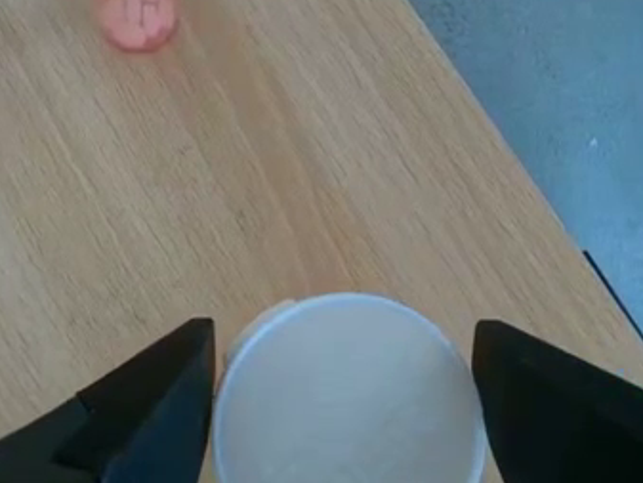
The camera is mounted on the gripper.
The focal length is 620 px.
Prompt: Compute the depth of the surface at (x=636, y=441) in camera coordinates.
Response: 0.068 m

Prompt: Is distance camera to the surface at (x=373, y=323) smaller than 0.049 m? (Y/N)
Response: N

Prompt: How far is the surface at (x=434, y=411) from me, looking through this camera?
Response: 0.098 m

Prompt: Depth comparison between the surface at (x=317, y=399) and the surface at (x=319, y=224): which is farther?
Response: the surface at (x=319, y=224)

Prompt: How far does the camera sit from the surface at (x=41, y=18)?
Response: 0.170 m

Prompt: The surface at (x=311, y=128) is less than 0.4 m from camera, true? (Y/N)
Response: Y

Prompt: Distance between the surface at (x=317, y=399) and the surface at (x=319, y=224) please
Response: 0.079 m

